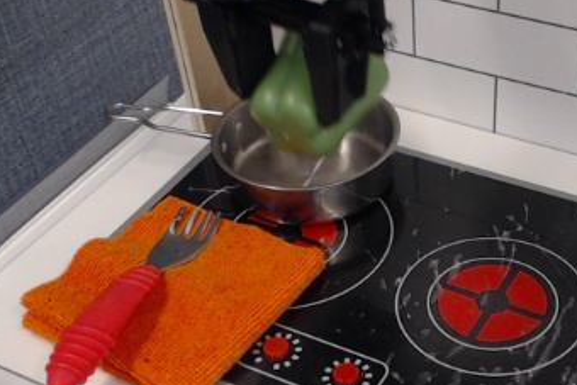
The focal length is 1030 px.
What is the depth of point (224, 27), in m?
0.425
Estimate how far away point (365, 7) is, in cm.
40.9
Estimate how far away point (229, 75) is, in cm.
44.7
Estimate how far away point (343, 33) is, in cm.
40.1
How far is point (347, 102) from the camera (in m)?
0.440
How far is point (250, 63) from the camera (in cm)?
44.9
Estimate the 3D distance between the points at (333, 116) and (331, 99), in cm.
1.0
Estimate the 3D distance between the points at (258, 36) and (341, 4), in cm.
6.3
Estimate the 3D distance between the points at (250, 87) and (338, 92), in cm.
5.5
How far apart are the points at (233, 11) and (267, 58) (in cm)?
3.9
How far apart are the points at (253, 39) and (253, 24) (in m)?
0.006
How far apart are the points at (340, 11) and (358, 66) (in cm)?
4.1
